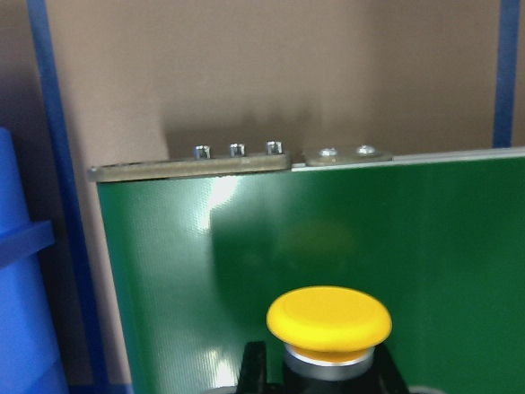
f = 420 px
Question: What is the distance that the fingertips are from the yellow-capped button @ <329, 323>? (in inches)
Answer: 1.3 inches

